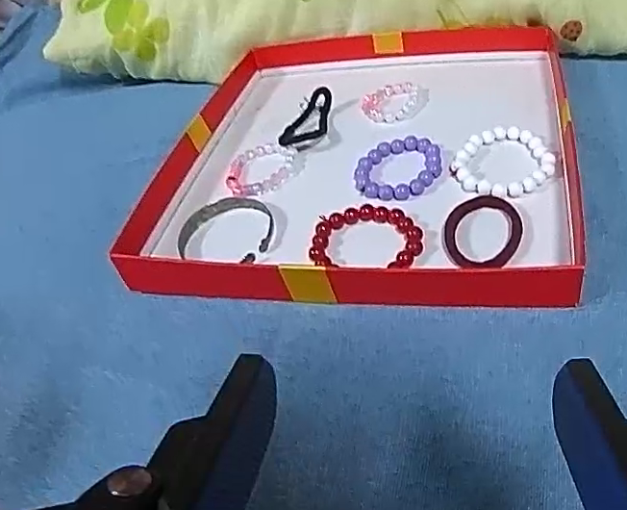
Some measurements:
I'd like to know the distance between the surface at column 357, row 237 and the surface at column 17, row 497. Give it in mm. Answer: 245 millimetres
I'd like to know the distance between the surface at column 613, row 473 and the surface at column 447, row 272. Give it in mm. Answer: 199 millimetres
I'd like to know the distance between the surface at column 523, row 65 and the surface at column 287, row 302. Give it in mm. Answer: 280 millimetres
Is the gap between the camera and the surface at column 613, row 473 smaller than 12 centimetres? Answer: yep
